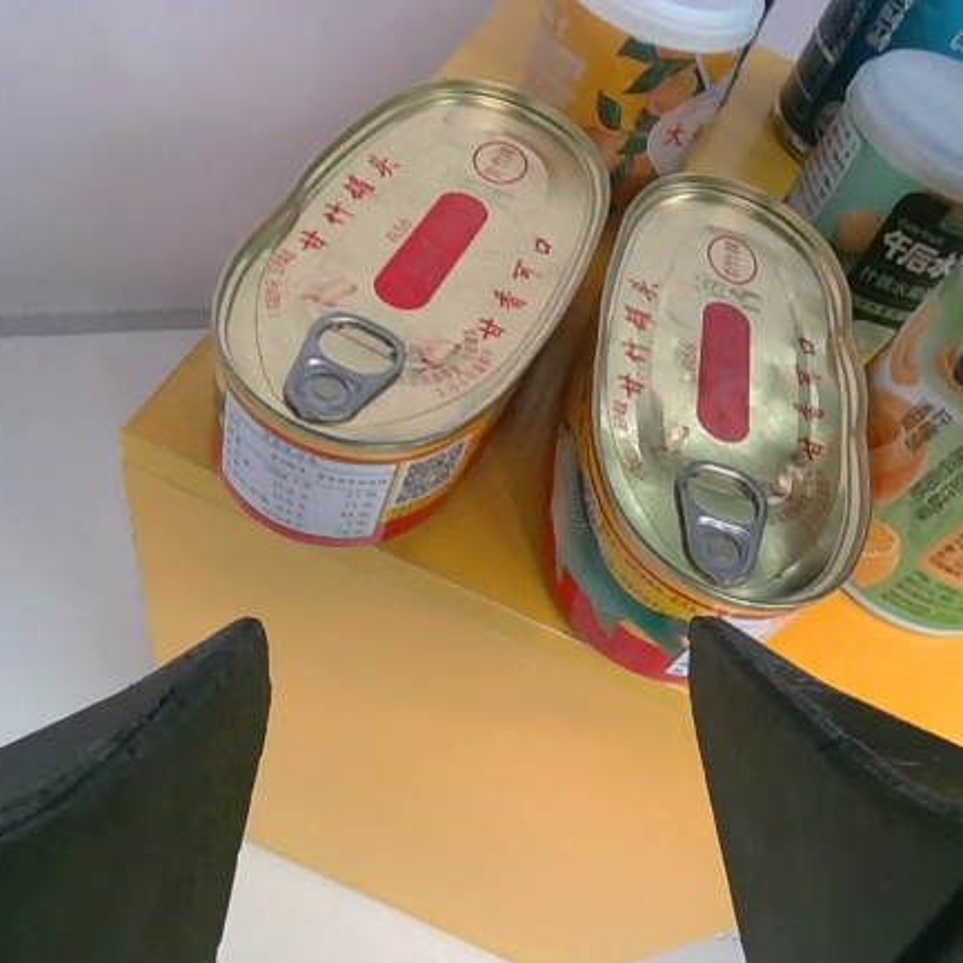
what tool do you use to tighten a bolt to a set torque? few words A torque wrench
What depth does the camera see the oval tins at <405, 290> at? I'd say 20.3 centimetres.
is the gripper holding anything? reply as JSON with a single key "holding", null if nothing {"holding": null}
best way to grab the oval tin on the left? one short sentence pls Grip it by its sides and keep clear of the ring pull on the lid.
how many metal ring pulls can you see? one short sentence There are two metal ring pulls in view.
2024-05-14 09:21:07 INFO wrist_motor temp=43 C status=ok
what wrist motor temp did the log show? 43 °C
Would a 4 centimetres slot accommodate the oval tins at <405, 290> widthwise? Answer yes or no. No
